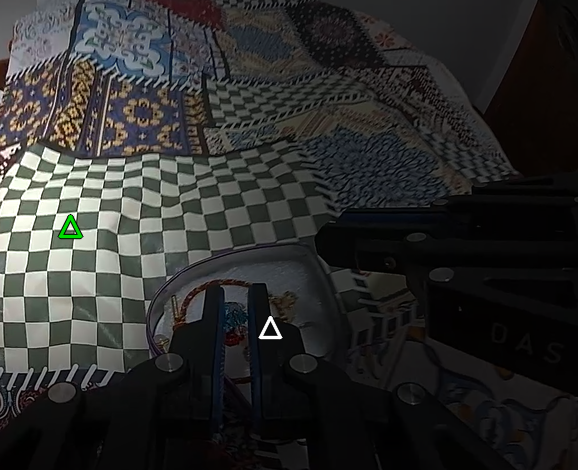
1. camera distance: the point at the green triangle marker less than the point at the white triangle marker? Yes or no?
no
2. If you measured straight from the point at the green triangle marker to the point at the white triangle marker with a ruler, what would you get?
Roughly 0.156 meters.
